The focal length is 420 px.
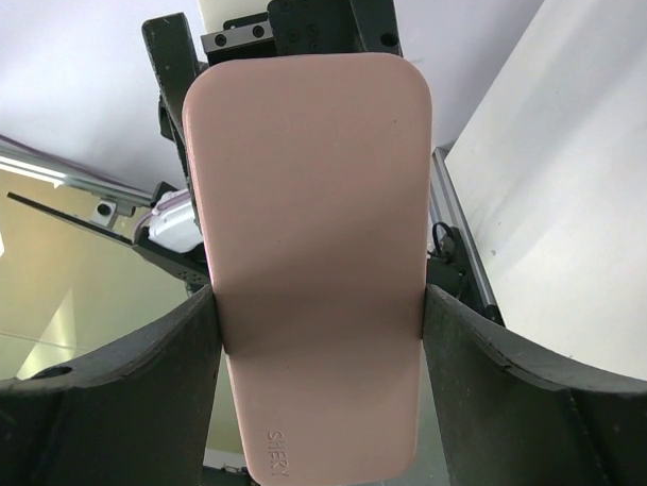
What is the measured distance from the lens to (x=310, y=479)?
152 millimetres

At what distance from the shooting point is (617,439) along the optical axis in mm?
49

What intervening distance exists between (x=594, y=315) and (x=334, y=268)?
0.329 m

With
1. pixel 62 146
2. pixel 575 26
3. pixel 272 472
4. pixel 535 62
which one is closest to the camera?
pixel 272 472

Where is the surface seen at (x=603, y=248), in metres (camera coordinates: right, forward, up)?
(0.249, 0.362, -0.005)

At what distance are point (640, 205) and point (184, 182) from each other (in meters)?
0.719

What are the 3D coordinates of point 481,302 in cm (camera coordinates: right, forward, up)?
(19.4, 50.6, -7.3)

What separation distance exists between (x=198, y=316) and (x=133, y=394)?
39mm

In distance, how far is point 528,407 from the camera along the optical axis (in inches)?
2.51

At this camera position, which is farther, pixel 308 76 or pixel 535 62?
pixel 535 62

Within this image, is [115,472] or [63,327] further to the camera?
[63,327]

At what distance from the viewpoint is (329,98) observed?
11.2 centimetres

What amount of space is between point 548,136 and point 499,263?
158 mm

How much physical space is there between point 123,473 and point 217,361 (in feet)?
0.167

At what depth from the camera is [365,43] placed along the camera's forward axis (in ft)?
0.628

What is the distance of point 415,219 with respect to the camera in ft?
0.405

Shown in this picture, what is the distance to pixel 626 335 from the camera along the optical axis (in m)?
0.321

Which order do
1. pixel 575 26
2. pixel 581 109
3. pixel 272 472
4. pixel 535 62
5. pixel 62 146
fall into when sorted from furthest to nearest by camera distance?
pixel 62 146
pixel 535 62
pixel 575 26
pixel 581 109
pixel 272 472

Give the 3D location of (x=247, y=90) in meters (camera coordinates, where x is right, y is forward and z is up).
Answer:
(-0.020, 0.111, 0.041)

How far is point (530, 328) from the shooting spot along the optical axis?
1.386 ft

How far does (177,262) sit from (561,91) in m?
0.491

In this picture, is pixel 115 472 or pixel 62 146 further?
pixel 62 146

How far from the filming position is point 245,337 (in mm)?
134
